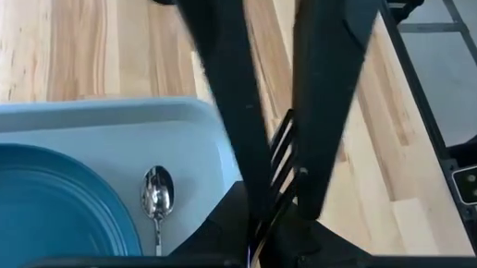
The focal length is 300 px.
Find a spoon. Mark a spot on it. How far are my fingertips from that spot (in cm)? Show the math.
Where the fingertips would meet: at (253, 196), depth ≈ 11.0 cm
Spoon: at (155, 195), depth ≈ 29.7 cm
Forward = object depth - fingertip depth = 29.7 - 11.0 = 18.7 cm
Right of the fingertips ≈ -7.9 cm
Down from the fingertips ≈ 3.2 cm
Distance = √(forward² + right² + down²) = √(18.7² + (-7.9)² + 3.2²) = 20.6 cm
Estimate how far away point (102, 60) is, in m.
0.354
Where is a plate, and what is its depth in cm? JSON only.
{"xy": [11, 205], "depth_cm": 27.4}
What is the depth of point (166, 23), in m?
0.391
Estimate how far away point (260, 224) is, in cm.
8.5
